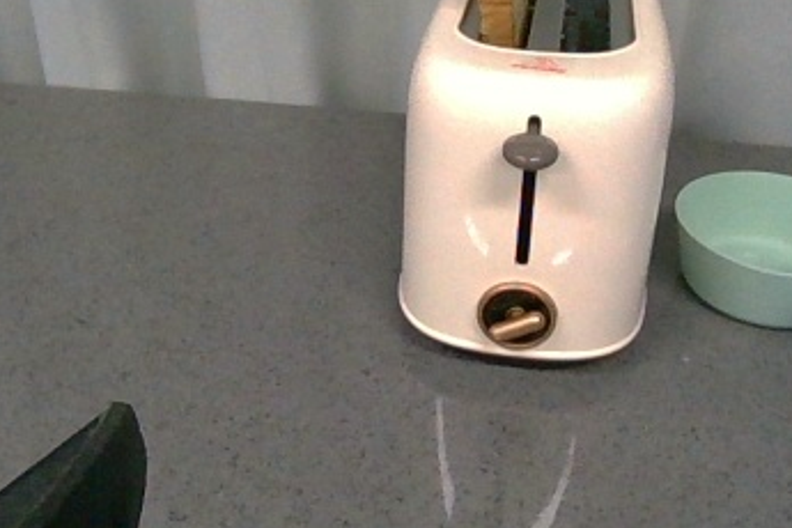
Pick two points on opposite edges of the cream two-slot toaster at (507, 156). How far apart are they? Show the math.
Physical size ≈ 12.1 cm
Endpoints: (407, 149), (664, 167)
Apparent size = √((664 - 407)² + (167 - 149)²) = 258 px
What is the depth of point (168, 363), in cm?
48.4
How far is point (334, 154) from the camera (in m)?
0.705
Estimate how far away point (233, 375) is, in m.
0.477
